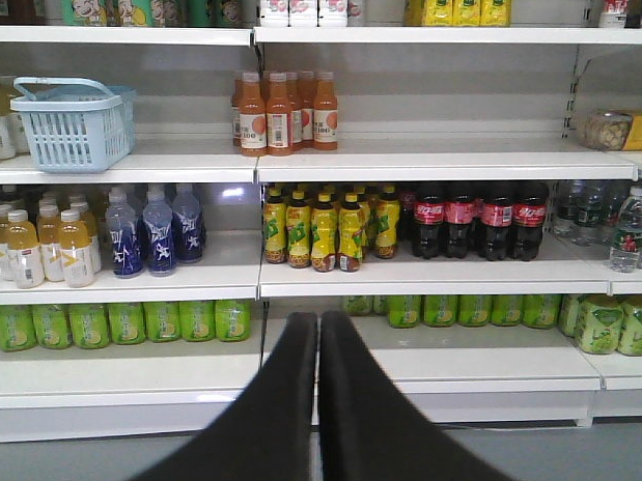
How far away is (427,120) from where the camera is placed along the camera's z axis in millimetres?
1483

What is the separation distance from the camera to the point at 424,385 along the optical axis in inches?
52.48

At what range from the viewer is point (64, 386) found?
1.311 m

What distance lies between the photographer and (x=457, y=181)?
138.5cm

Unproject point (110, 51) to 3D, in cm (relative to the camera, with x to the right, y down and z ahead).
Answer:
(-56.5, -50.9, 136.9)

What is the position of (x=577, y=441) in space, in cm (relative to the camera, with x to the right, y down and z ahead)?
(67.0, 52.5, 137.9)

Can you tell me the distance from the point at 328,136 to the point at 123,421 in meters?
0.899

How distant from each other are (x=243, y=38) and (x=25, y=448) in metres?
1.139

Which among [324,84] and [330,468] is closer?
[330,468]

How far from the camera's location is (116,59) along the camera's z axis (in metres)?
1.378

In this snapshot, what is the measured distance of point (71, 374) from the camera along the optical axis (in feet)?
4.426

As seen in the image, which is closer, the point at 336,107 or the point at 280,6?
the point at 280,6

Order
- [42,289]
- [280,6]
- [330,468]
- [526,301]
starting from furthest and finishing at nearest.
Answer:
1. [526,301]
2. [42,289]
3. [280,6]
4. [330,468]

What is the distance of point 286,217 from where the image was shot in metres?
1.327

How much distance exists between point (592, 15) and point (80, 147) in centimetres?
134.1

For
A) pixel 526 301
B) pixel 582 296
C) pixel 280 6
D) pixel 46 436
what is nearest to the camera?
pixel 280 6

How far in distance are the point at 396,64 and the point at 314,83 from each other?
0.853ft

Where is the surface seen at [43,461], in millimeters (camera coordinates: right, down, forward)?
(-675, 538, 1276)

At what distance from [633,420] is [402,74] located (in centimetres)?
115.5

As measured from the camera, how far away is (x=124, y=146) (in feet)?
4.008

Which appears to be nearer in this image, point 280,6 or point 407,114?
point 280,6

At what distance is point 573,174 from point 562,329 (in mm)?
544

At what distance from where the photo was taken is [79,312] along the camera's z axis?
1.399 metres
